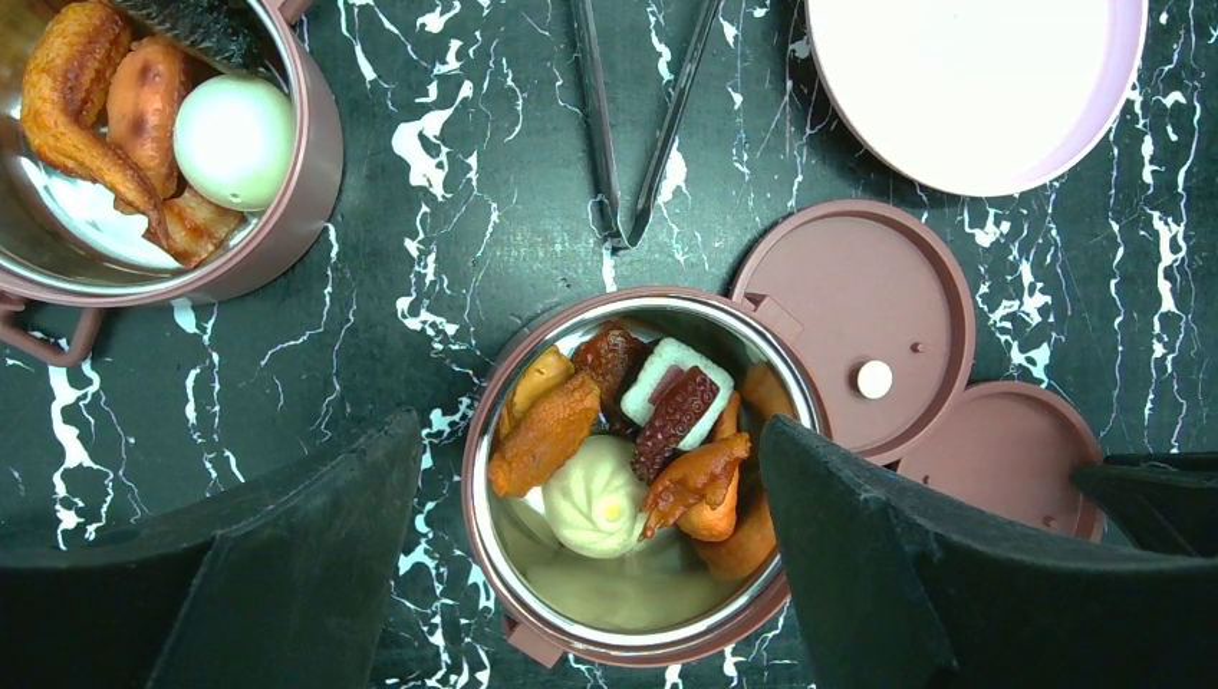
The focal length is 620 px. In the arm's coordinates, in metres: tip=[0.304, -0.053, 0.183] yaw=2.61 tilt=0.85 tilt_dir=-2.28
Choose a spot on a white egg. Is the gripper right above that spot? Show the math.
White egg: pixel (234, 128)
Spot straight below the gripper: (533, 375)
Offset right in the picture ≈ -0.115 m
Offset up in the picture ≈ 0.097 m
Picture right, in the arm's axes = (cos(yaw), sin(yaw)) = (cos(2.61), sin(2.61)) = (-0.862, 0.507)
Picture up, in the arm's axes = (-sin(yaw), cos(yaw)) = (-0.507, -0.862)
Move = offset right · picture right + offset up · picture up = -0.115 · (-0.862, 0.507) + 0.097 · (-0.507, -0.862) = (0.050, -0.142) m
New position = tip + move = (0.304, -0.053) + (0.050, -0.142) = (0.354, -0.195) m
Length of the move = √(0.050² + (-0.142)²) = 0.151 m
Lined up (within 0.02 m)? 0.151 ≥ 0.02, so no
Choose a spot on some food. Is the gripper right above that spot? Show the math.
Food: pixel (593, 491)
Spot straight below the gripper: (533, 375)
Offset right in the picture ≈ 0.027 m
Offset up in the picture ≈ -0.052 m
Picture right, in the arm's axes = (cos(yaw), sin(yaw)) = (cos(2.61), sin(2.61)) = (-0.862, 0.507)
Picture up, in the arm's axes = (-sin(yaw), cos(yaw)) = (-0.507, -0.862)
Move = offset right · picture right + offset up · picture up = 0.027 · (-0.862, 0.507) + (-0.052) · (-0.507, -0.862) = (0.003, 0.059) m
New position = tip + move = (0.304, -0.053) + (0.003, 0.059) = (0.307, 0.006) m
Length of the move = √(0.003² + 0.059²) = 0.059 m
Lined up (within 0.02 m)? 0.059 ≥ 0.02, so no
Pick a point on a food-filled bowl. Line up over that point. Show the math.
Food-filled bowl: pixel (82, 259)
Spot straight below the gripper: (533, 375)
Offset right in the picture ≈ -0.181 m
Offset up in the picture ≈ 0.049 m
Picture right, in the arm's axes = (cos(yaw), sin(yaw)) = (cos(2.61), sin(2.61)) = (-0.862, 0.507)
Picture up, in the arm's axes = (-sin(yaw), cos(yaw)) = (-0.507, -0.862)
Move = offset right · picture right + offset up · picture up = -0.181 · (-0.862, 0.507) + 0.049 · (-0.507, -0.862) = (0.131, -0.134) m
New position = tip + move = (0.304, -0.053) + (0.131, -0.134) = (0.435, -0.187) m
Length of the move = √(0.131² + (-0.134)²) = 0.187 m
Lined up to begin with (within 0.02 m)? 0.187 ≥ 0.02, so no
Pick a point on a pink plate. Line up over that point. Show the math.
Pink plate: pixel (978, 85)
Spot straight below the gripper: (533, 375)
Offset right in the picture ≈ 0.247 m
Offset up in the picture ≈ 0.157 m
Picture right, in the arm's axes = (cos(yaw), sin(yaw)) = (cos(2.61), sin(2.61)) = (-0.862, 0.507)
Picture up, in the arm's axes = (-sin(yaw), cos(yaw)) = (-0.507, -0.862)
Move = offset right · picture right + offset up · picture up = 0.247 · (-0.862, 0.507) + 0.157 · (-0.507, -0.862) = (-0.293, -0.010) m
New position = tip + move = (0.304, -0.053) + (-0.293, -0.010) = (0.011, -0.063) m
Length of the move = √((-0.293)² + (-0.010)²) = 0.293 m
Lined up to begin with (within 0.02 m)? 0.293 ≥ 0.02, so no
